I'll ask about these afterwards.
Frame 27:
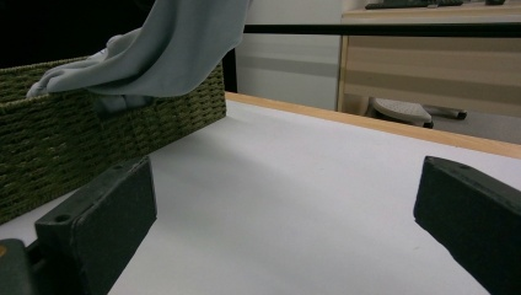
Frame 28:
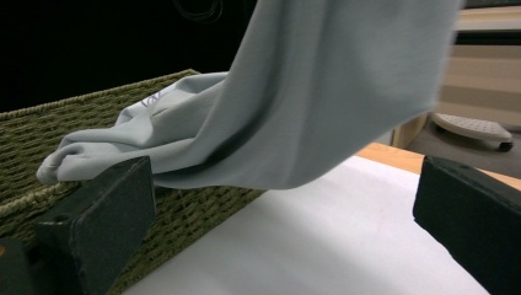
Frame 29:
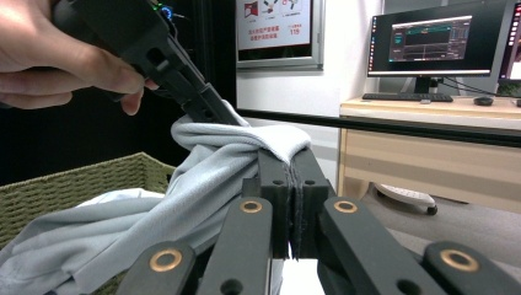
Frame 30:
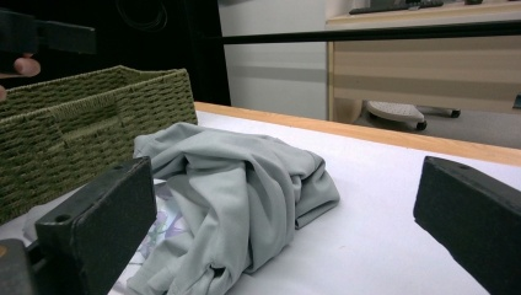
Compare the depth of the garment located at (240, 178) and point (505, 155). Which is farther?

point (505, 155)

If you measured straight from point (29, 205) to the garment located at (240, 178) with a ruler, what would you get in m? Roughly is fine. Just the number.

0.33

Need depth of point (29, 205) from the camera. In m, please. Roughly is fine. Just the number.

0.35

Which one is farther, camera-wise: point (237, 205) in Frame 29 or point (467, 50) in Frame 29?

point (467, 50) in Frame 29

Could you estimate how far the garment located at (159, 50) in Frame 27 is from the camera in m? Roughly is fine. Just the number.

0.28

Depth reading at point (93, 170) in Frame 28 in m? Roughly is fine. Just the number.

0.17

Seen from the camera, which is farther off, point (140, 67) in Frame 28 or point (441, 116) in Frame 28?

point (441, 116) in Frame 28

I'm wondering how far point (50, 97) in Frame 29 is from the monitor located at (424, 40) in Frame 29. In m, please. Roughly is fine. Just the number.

1.68

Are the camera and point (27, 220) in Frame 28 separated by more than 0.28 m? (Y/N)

N

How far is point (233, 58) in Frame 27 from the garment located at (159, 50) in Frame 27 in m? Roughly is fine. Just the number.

1.49

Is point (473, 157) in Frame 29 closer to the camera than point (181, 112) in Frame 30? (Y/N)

N

